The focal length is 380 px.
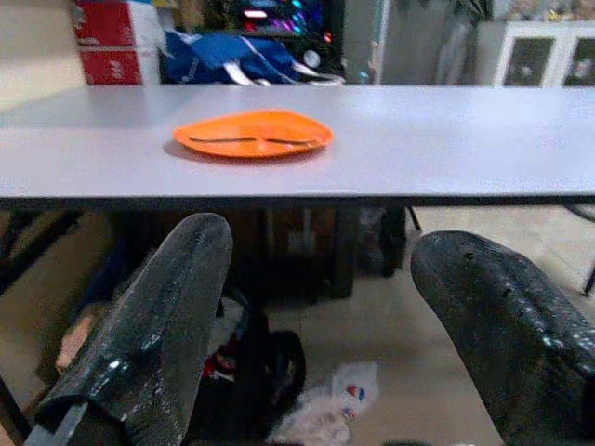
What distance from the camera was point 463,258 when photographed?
8.0cm

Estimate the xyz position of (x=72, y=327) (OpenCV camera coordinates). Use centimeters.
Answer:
(-47.2, 23.0, 79.1)

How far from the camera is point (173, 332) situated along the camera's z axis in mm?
62

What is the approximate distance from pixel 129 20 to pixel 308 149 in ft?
2.384

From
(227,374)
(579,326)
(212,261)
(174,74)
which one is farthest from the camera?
(174,74)

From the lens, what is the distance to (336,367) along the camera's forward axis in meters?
0.993

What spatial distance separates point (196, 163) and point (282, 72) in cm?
72.4

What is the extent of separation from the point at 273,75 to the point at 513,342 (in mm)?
1104

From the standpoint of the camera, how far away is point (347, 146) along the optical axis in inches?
21.13

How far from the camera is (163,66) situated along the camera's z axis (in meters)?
1.070

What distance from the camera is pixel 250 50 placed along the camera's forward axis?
3.421 ft

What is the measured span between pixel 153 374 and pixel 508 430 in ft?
0.208

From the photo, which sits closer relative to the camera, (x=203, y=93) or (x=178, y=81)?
(x=203, y=93)

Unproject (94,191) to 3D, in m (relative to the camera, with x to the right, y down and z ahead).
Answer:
(-0.215, -0.028, 0.399)

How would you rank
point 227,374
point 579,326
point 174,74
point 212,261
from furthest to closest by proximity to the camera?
1. point 174,74
2. point 227,374
3. point 212,261
4. point 579,326

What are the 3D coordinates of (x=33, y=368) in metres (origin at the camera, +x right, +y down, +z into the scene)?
(-0.534, 0.304, 0.763)

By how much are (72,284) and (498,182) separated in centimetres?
90.5

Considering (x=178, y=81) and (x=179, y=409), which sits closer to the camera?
(x=179, y=409)

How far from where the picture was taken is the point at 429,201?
41.0cm

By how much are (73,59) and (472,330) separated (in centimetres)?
111.8

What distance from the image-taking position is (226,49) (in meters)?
1.024

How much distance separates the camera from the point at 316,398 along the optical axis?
2.954ft

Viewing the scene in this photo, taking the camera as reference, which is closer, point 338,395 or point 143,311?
point 143,311
